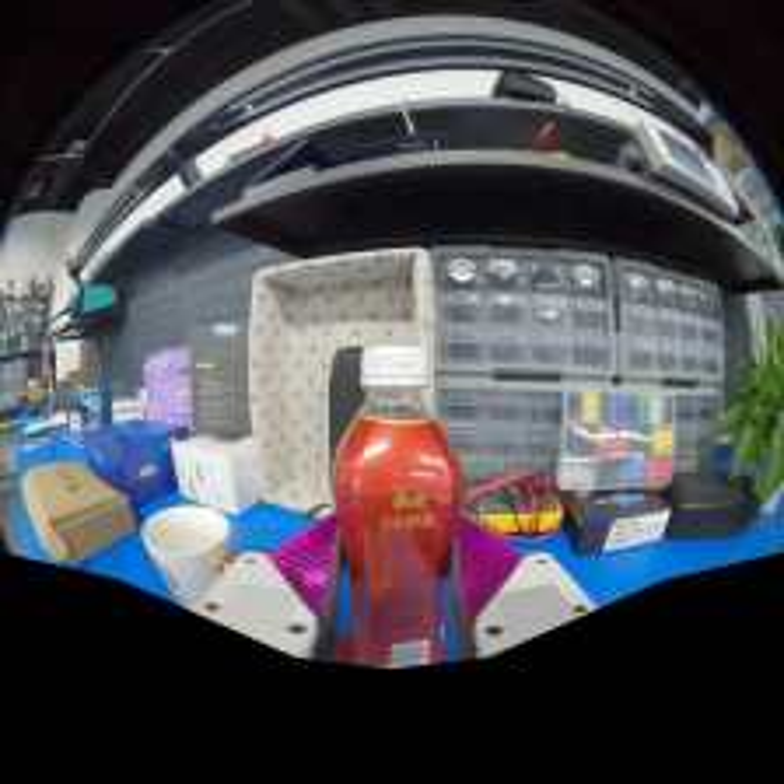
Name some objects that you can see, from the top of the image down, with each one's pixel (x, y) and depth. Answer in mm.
1. clear plastic organizer case: [498, 309], 402 mm
2. beige fabric storage bin: [309, 309], 456 mm
3. dark gray box: [218, 355], 459 mm
4. clear plastic organizer case: [498, 428], 416 mm
5. clear plastic organizer case: [614, 439], 318 mm
6. white box: [225, 477], 372 mm
7. yellow multimeter: [509, 512], 330 mm
8. black box: [617, 519], 253 mm
9. white mug: [187, 544], 213 mm

